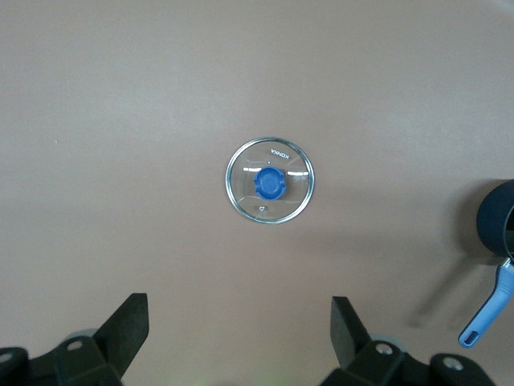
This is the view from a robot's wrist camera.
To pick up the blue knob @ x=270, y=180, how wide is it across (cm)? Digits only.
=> 5.4
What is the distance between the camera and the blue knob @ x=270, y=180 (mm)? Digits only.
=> 563
